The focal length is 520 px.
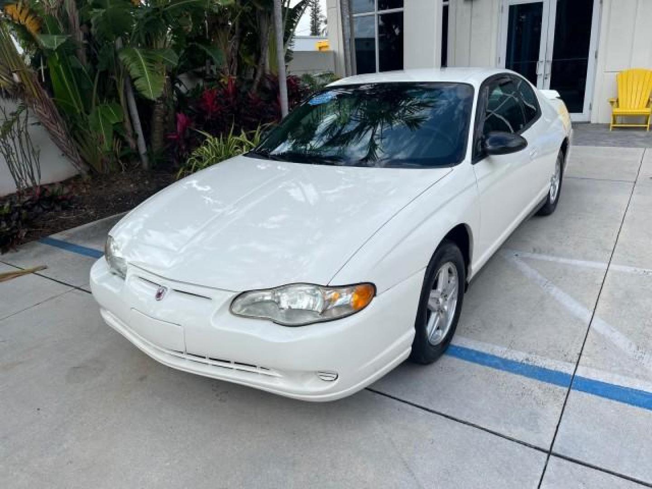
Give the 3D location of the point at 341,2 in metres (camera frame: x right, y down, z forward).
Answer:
(0.27, -4.27, 9.18)

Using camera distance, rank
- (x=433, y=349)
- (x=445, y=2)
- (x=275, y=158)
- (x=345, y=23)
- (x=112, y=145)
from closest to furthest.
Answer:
1. (x=433, y=349)
2. (x=275, y=158)
3. (x=112, y=145)
4. (x=345, y=23)
5. (x=445, y=2)

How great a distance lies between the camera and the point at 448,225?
9.78ft

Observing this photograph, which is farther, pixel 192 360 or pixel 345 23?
pixel 345 23

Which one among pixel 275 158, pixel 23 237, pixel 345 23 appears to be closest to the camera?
pixel 275 158

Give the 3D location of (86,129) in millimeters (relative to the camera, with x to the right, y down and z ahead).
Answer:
(-3112, -1496, 6773)

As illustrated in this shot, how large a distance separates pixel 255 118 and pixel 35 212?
128 inches

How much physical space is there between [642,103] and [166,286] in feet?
34.2

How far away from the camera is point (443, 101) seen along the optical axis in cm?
375

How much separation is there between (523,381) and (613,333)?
0.88 meters

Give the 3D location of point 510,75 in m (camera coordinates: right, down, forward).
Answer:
(1.67, -1.53, 4.72)

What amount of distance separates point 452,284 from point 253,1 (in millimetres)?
6135

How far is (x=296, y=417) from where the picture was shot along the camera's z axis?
2.79 meters

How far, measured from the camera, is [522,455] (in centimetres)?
243

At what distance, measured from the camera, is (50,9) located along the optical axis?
6156mm

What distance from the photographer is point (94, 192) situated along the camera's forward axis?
692cm

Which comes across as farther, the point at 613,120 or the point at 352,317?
the point at 613,120

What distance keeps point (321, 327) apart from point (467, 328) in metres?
1.57

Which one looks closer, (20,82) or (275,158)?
(275,158)

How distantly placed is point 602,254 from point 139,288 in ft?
12.8

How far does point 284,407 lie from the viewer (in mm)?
2871

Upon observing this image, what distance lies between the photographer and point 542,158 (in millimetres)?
4688

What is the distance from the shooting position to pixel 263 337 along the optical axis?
7.77ft
